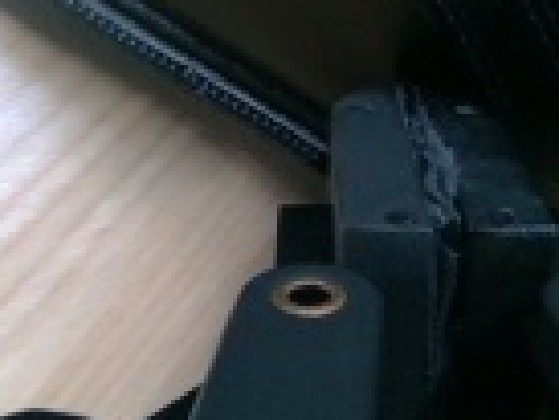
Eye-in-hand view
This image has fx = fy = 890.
Depth estimate for the spot at pixel column 336, row 373, please. Round it.
=> 3 inches
Give me the range from the camera to the spot at pixel column 242, row 42. Round it.
=> 5 inches
Which one is less deep in the scene, the spot at pixel column 410, row 50 or the spot at pixel column 120, row 112?
=> the spot at pixel column 410, row 50
Which of the two, the spot at pixel column 385, row 71 or the spot at pixel column 495, row 324, is further from the camera?
=> the spot at pixel column 385, row 71
the spot at pixel column 414, row 177 further than 1.4 inches from cam
Yes or no?
=> yes
I need the actual distance from the spot at pixel column 385, row 71 to the spot at pixel column 414, row 177, not the on-screen one. Round it.
=> 1 inch
